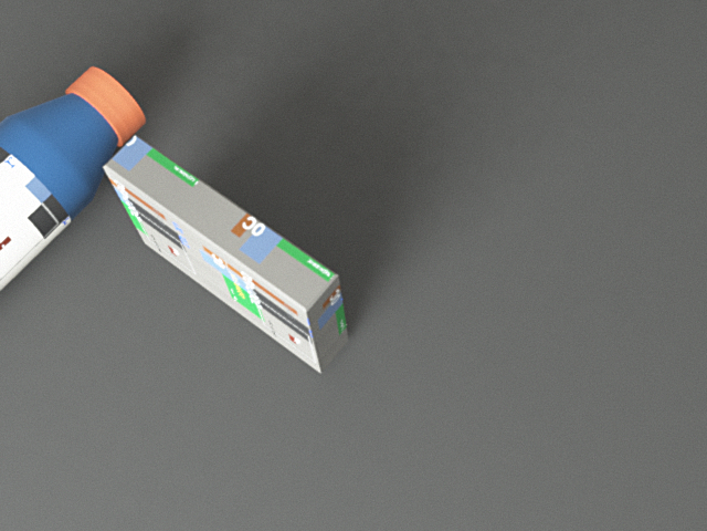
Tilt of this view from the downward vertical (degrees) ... 26°
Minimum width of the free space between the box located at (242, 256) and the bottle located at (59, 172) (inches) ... 0.8 in
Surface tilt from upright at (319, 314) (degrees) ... 0°
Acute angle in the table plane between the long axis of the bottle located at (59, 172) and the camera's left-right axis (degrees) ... 51°
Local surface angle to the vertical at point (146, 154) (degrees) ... 90°
